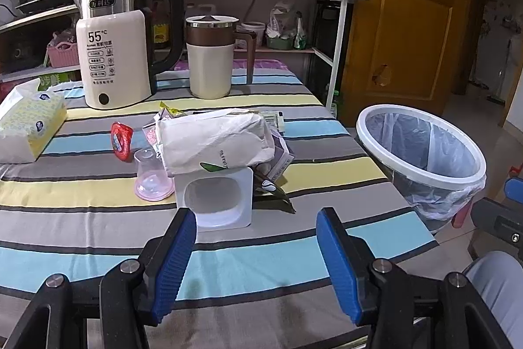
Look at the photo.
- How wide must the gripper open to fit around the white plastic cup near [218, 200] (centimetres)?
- 6.3 centimetres.
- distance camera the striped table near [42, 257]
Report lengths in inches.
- 6.6 inches.
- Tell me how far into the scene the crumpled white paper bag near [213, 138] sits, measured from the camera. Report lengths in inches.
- 7.7 inches.
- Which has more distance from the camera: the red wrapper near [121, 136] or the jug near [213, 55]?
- The jug.
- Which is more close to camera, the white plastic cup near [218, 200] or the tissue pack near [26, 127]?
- The white plastic cup.
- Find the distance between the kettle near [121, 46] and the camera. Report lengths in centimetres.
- 37.4 centimetres.
